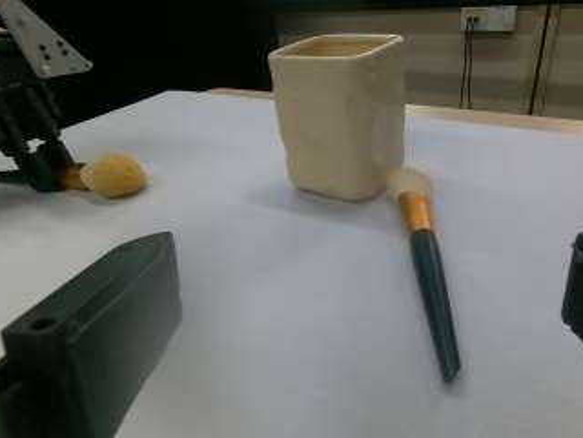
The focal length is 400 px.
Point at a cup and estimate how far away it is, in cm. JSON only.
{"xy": [336, 72], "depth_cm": 25.1}
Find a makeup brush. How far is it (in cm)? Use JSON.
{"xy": [409, 185], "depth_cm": 29.0}
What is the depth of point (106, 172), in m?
0.337
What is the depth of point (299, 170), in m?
0.313
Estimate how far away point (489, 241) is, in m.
0.251
